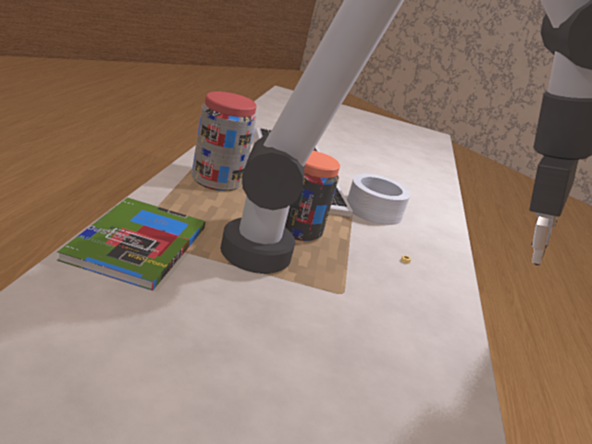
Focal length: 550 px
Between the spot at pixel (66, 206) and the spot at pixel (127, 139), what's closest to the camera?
The spot at pixel (66, 206)
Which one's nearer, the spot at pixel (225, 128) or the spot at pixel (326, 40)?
The spot at pixel (326, 40)
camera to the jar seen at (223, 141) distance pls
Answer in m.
0.861 meters
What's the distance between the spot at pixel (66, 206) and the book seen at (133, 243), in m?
1.437 meters
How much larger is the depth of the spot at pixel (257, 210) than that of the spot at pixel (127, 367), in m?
0.175 meters
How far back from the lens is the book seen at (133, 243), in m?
0.684 meters
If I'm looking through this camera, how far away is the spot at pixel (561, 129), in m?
0.637 meters
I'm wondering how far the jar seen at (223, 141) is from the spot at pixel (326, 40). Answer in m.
0.298 meters
